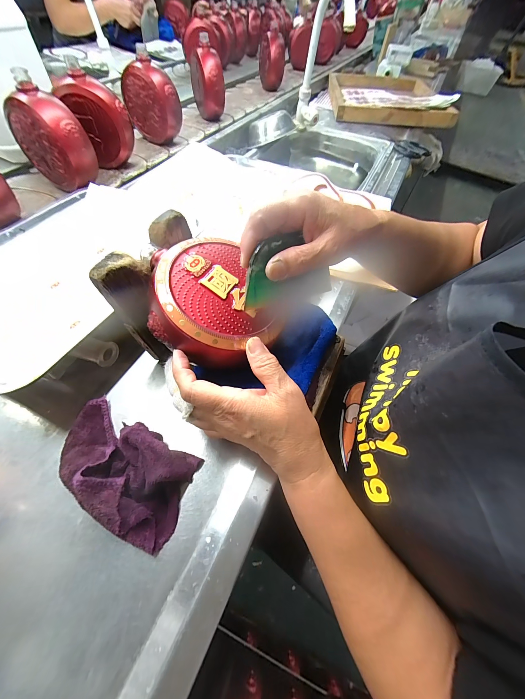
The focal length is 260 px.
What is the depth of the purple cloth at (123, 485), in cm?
25.0
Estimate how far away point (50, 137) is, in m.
0.421
